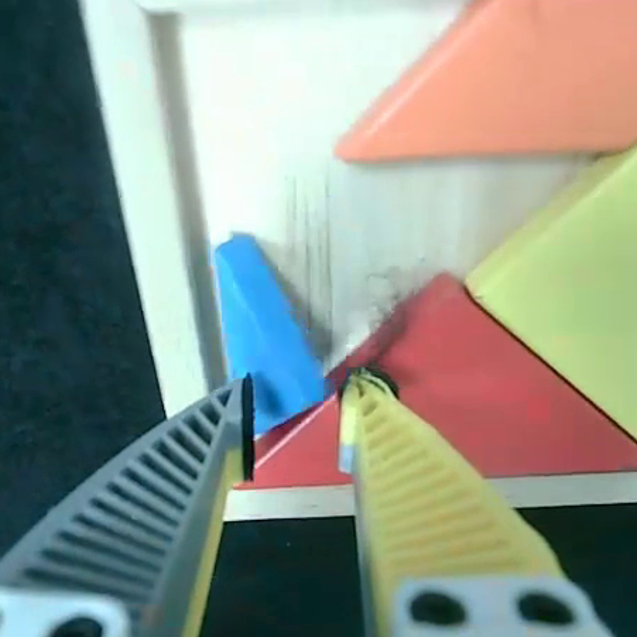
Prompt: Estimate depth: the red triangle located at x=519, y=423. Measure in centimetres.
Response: The red triangle located at x=519, y=423 sits about 13.5 centimetres away.

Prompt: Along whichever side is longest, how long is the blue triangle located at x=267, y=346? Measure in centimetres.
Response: Around 3.5 centimetres long.

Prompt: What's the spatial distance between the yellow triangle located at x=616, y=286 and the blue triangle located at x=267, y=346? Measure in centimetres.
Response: ~6.5 centimetres

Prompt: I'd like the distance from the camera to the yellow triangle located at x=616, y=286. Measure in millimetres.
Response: Depth: 119 millimetres.

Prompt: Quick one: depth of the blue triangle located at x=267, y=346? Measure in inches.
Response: It's 4.7 inches away.

